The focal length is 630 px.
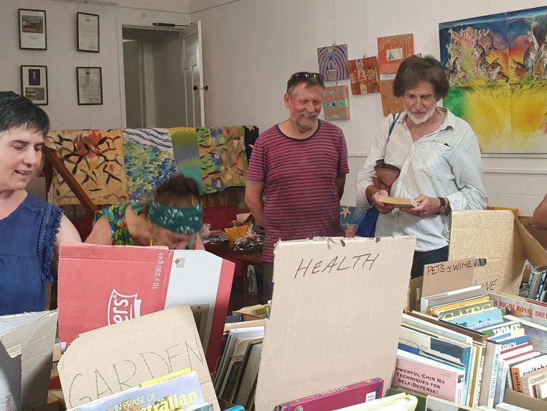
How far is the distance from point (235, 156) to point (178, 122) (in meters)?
2.27

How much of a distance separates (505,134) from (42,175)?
431 centimetres

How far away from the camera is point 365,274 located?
1.38 meters

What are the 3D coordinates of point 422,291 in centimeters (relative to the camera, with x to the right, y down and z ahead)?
(44, 25, 185)

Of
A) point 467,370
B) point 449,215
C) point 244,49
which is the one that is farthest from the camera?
point 244,49

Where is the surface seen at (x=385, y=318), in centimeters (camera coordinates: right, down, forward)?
(26, 26, 145)

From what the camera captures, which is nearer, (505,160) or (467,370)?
(467,370)

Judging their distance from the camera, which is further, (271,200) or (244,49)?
(244,49)

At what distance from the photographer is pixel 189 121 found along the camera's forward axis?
814 cm

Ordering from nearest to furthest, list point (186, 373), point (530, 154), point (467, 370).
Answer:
point (186, 373), point (467, 370), point (530, 154)

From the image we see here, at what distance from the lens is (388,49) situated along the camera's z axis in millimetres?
5550

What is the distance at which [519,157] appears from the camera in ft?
15.2

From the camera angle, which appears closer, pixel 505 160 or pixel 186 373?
pixel 186 373

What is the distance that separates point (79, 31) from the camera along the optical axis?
7378 millimetres

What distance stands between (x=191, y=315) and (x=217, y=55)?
691cm

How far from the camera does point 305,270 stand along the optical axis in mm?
1265

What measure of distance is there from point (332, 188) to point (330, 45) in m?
3.43

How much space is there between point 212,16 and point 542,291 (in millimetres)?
6566

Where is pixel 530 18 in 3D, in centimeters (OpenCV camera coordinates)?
(183, -133, 444)

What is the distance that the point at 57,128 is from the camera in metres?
7.33

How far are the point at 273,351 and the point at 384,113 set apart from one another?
4.64 m

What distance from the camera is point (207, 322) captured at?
1.44 metres

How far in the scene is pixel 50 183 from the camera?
19.9 feet
